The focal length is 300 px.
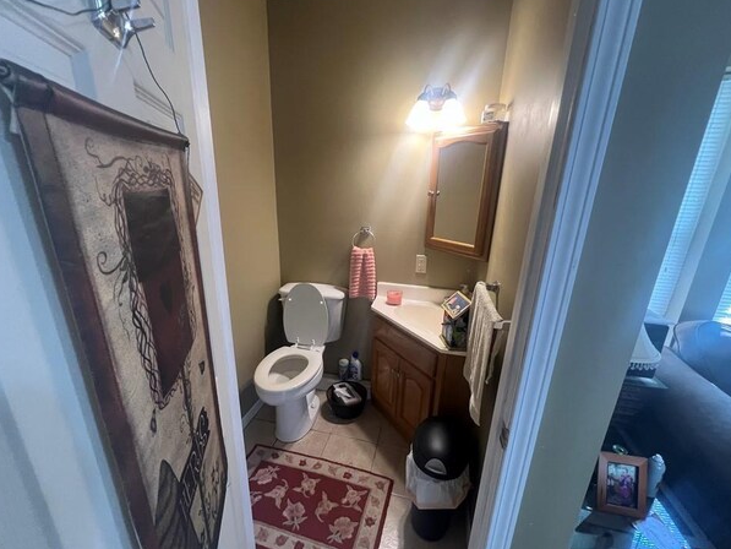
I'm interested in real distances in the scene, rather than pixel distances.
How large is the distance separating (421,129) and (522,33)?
0.61 meters

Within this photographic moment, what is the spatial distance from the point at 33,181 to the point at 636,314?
39.4 inches

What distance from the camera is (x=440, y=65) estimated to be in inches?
68.1

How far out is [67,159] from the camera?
334 millimetres

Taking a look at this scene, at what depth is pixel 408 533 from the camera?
138 cm

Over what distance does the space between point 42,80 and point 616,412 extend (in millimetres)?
1821

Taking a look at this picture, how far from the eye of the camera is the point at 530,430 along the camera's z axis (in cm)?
74

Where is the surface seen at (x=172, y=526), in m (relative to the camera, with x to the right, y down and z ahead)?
(-0.35, 0.45, 0.52)

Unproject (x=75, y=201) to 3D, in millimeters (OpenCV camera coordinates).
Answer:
(-336, -84, 343)

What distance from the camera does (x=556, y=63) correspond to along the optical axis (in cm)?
81

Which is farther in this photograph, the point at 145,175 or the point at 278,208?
the point at 278,208

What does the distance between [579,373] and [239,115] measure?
1885 mm

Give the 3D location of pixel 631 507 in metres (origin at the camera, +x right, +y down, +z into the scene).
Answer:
(0.84, 0.74, 0.98)

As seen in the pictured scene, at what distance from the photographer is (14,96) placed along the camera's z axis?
0.91ft

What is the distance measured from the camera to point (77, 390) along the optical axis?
38 centimetres

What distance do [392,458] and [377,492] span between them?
232 mm

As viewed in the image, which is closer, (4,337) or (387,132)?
(4,337)

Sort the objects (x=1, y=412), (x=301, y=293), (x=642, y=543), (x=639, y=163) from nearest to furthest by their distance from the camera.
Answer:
1. (x=1, y=412)
2. (x=639, y=163)
3. (x=642, y=543)
4. (x=301, y=293)

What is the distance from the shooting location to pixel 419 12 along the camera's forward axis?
170 cm

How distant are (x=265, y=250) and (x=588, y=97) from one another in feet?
6.03

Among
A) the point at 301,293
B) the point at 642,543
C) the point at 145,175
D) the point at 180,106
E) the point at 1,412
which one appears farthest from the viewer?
the point at 301,293

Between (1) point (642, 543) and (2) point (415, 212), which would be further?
(2) point (415, 212)

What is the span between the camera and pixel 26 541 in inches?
12.5
